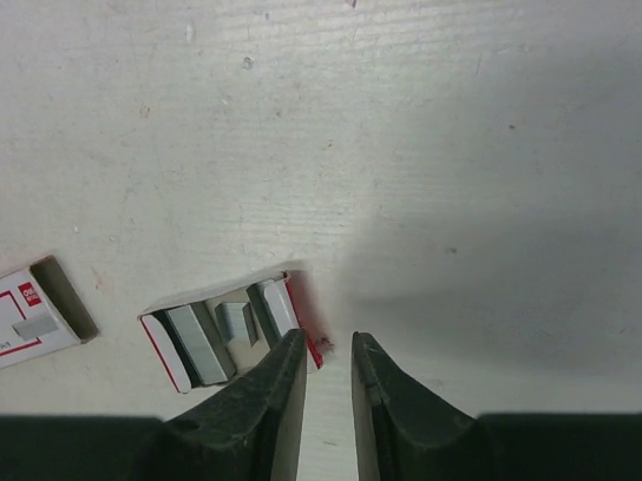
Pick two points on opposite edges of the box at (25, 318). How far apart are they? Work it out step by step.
Actual size ≈ 3.9 cm
Opposite edges: (7, 274), (41, 355)
Apparent size = √((41 − 7)² + (355 − 274)²) = 88 px
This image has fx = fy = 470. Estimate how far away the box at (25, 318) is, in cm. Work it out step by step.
Distance from the camera = focal length × actual size ÷ apparent size = 470 × 3.9 ÷ 88 = 20.8 cm
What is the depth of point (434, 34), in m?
0.13
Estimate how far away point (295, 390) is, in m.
0.12
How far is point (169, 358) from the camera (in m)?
0.19
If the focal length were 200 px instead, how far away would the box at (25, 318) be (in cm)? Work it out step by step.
Distance from the camera = focal length × actual size ÷ apparent size = 200 × 3.9 ÷ 88 = 8.9 cm
